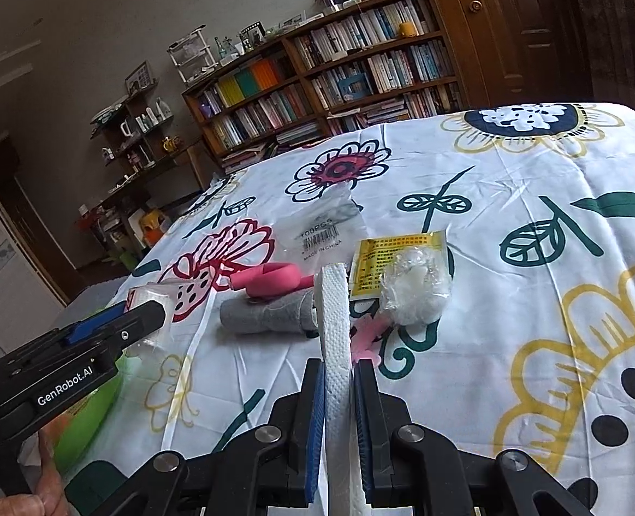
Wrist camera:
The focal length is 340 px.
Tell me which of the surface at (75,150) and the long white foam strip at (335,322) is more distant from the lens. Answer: surface at (75,150)
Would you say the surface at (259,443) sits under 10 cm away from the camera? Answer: yep
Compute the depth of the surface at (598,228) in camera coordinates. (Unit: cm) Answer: 17.6
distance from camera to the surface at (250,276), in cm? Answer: 27.8
